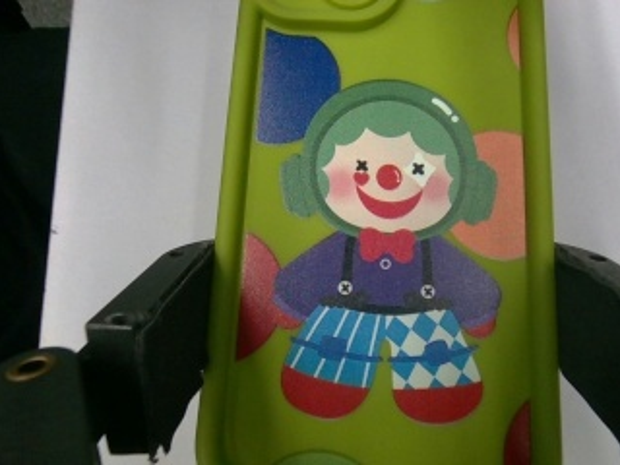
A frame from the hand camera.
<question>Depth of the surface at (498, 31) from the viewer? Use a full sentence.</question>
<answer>From the viewpoint of this photo, the surface at (498, 31) is 87 mm away.</answer>
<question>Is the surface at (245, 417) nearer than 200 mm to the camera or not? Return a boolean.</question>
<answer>true</answer>
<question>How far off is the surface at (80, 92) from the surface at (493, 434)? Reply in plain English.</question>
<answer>Straight-line distance, the surface at (493, 434) to the surface at (80, 92): 218 mm.</answer>
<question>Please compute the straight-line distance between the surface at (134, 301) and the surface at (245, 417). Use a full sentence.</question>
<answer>The surface at (134, 301) and the surface at (245, 417) sit about 29 mm from each other.</answer>
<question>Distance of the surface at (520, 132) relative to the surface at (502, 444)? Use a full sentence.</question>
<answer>The surface at (502, 444) and the surface at (520, 132) sit about 60 mm from each other.</answer>
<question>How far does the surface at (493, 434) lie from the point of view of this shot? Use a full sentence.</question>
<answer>From where the picture was taken, the surface at (493, 434) is about 73 mm away.</answer>
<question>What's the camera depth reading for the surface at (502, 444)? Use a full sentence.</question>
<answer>The camera's distance to the surface at (502, 444) comes out to 73 mm.</answer>
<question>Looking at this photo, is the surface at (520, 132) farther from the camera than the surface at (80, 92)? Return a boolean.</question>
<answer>false</answer>
